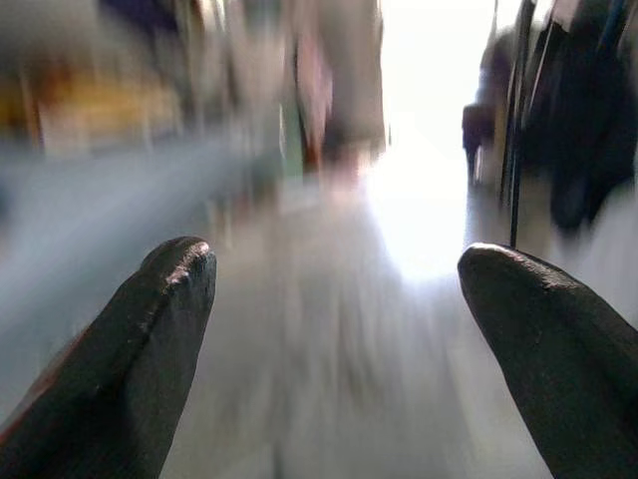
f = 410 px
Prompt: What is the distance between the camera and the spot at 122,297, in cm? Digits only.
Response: 6.9

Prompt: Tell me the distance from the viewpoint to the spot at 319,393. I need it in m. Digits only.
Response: 1.002

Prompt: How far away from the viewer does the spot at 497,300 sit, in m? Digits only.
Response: 0.087

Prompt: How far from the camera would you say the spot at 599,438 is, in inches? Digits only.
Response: 2.4

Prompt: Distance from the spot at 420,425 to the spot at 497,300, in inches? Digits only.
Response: 36.6

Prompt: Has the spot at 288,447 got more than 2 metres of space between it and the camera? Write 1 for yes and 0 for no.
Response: 0

